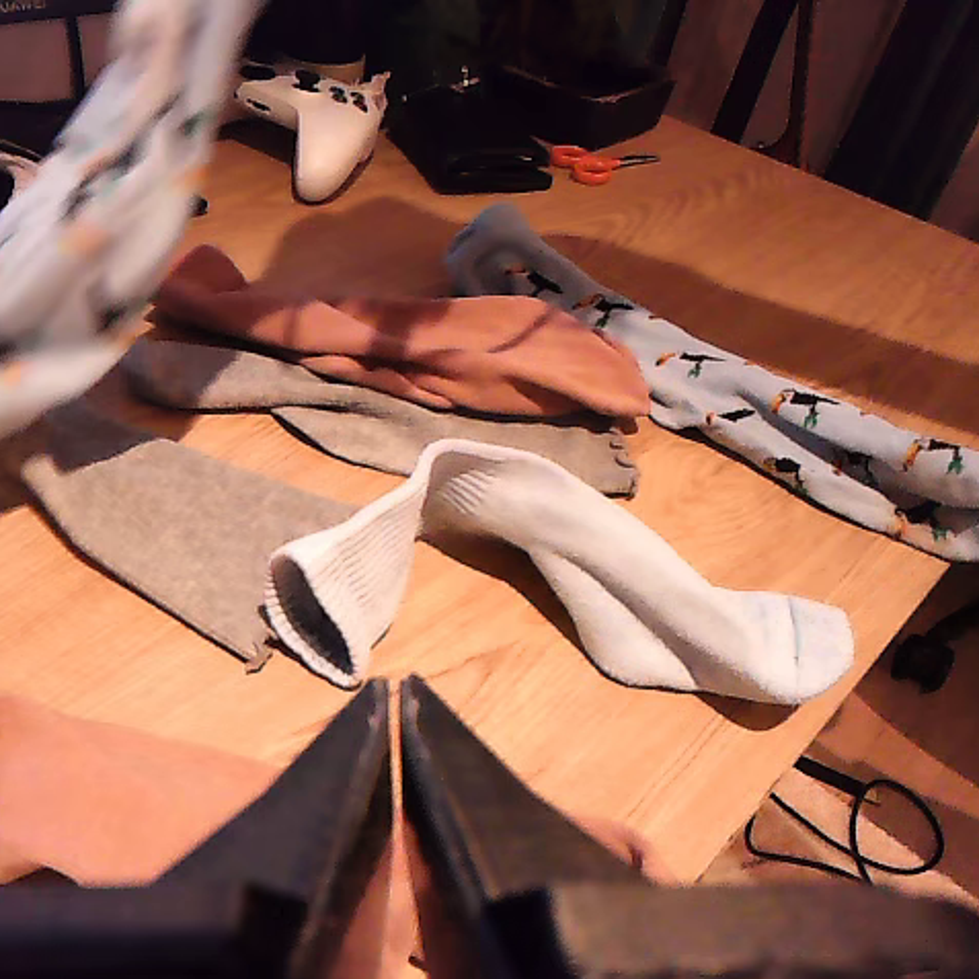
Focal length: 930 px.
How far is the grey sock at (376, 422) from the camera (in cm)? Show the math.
Physical size ≈ 23.5 cm
Edges: (127, 377), (636, 469)
Apparent size = √((636 - 127)² + (469 - 377)²) = 517 px
Distance from the camera = focal length × physical size / apparent size = 930 × 23.5 / 517 = 42.3 cm
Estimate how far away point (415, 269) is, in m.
0.553
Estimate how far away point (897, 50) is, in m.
1.607
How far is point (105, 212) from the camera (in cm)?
29.6
